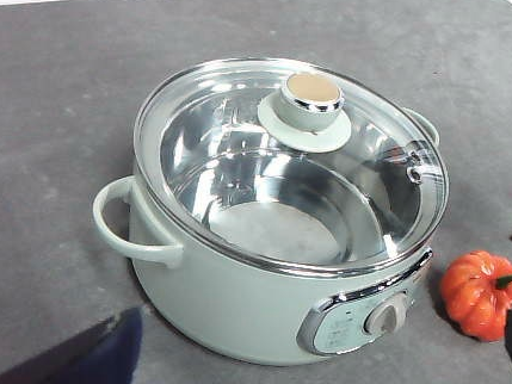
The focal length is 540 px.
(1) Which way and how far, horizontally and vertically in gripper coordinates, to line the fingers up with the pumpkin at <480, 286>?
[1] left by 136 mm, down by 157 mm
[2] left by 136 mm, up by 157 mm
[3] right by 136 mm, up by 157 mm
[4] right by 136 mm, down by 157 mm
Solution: 4
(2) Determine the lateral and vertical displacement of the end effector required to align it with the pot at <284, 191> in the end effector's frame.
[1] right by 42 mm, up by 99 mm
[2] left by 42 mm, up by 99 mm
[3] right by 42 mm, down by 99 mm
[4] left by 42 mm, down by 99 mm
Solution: 4
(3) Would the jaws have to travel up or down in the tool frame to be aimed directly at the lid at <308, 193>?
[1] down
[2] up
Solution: 1
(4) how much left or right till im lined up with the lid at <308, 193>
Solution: Left by 18 mm
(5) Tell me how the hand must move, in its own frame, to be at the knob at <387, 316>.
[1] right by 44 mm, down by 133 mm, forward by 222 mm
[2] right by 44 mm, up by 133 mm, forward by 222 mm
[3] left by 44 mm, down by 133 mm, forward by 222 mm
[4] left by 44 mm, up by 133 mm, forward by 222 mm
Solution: 1
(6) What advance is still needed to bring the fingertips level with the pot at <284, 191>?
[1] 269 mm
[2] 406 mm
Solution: 2
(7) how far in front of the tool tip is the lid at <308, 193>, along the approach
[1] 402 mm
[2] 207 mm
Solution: 1
